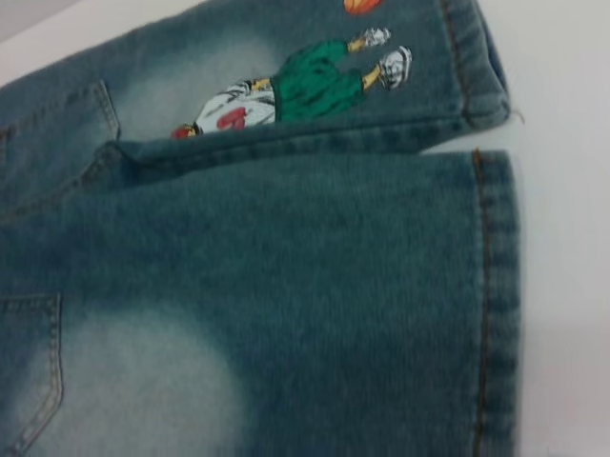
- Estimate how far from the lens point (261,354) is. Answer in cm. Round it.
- Approximately 22 centimeters.
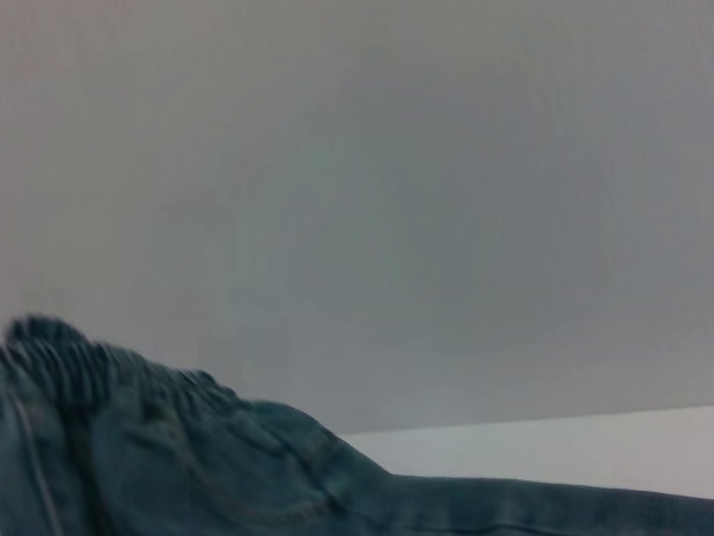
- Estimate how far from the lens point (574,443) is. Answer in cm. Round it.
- Approximately 42 centimeters.
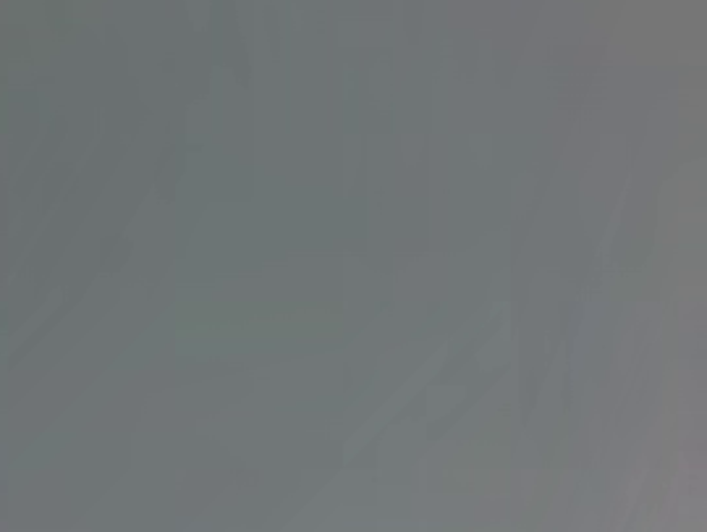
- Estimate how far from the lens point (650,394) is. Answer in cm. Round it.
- Approximately 44 centimeters.
